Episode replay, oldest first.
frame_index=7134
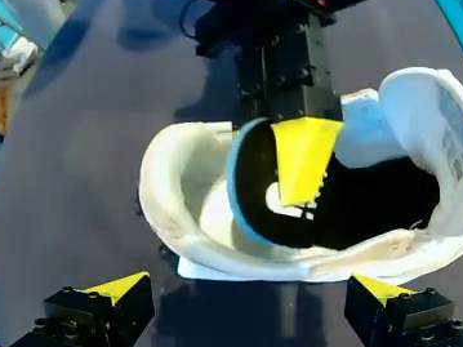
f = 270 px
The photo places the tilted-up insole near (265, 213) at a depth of 11.2 centimetres.
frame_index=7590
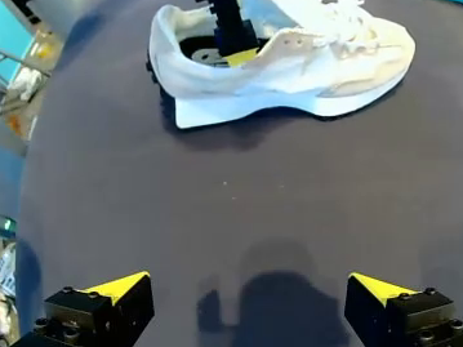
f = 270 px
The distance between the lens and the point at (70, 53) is 39.8 centimetres.
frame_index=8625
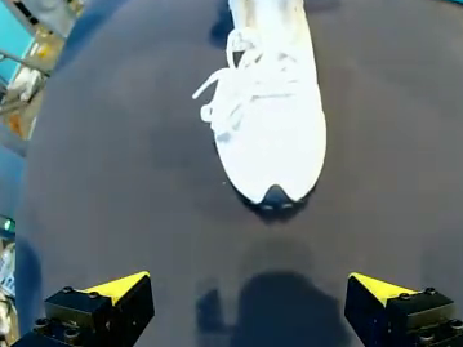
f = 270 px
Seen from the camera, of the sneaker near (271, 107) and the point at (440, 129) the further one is the point at (440, 129).
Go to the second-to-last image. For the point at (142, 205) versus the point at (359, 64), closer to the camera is the point at (359, 64).
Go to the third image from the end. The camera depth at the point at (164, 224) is 11.2 centimetres.
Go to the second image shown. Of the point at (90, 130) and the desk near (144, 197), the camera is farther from the point at (90, 130).
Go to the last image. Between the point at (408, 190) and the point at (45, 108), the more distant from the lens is the point at (45, 108).
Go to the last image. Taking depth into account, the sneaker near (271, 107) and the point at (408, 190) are 16.3 centimetres apart.
